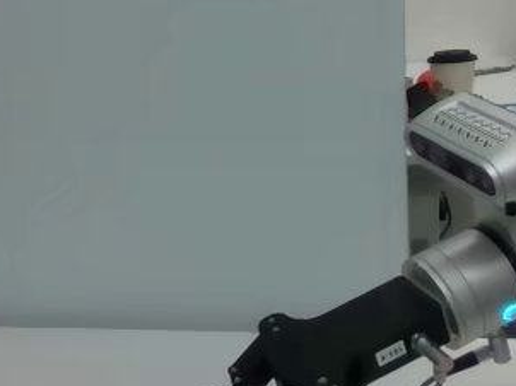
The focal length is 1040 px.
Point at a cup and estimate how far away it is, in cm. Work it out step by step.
Location: (453, 64)
Opposite edges: (431, 72), (474, 72)
Size in the image = 474 - 431 = 43 px
Physical size ≈ 8.0 cm
Distance from the camera = focal length * physical size / size in the image = 1040 * 8.0 / 43 = 193.5 cm
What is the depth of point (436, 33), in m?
2.523
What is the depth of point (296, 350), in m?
0.554
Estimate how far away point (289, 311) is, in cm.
85.9
